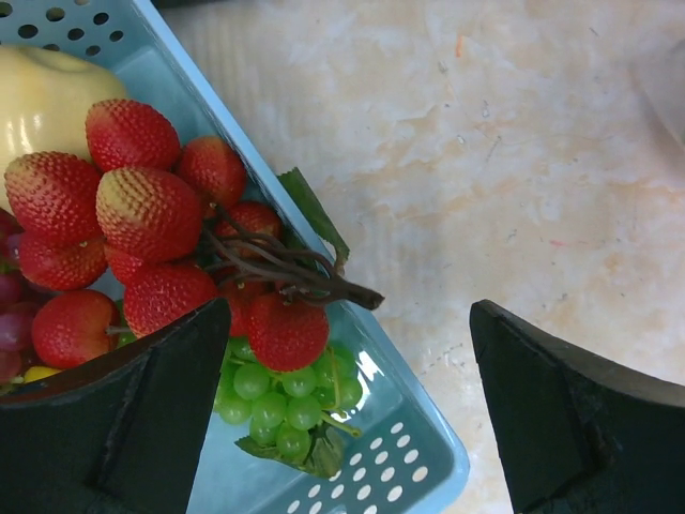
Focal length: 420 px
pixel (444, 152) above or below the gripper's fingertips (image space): above
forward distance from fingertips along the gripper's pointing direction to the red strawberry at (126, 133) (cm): 6.4
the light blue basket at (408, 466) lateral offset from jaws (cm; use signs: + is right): +2.9
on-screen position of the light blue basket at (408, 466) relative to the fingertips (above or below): below
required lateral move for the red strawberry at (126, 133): left
